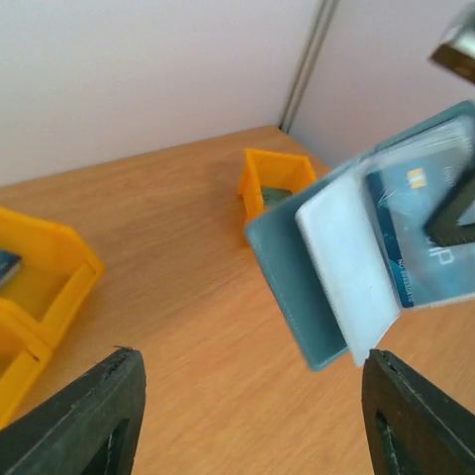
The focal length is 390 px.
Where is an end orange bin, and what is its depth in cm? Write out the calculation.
Pixel: (275, 175)
Endpoints: (238, 191), (298, 155)
Span in the image = sqrt((298 - 238)^2 + (191 - 155)^2) = 70 px
Physical span ≈ 12.5 cm
Depth = focal length * physical span / span in the image = 390 * 12.5 / 70 = 69.6 cm
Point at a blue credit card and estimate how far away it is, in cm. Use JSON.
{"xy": [428, 272], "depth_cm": 23.2}
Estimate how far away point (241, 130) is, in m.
0.87
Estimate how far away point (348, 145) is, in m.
0.85
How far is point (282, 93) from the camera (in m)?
0.89
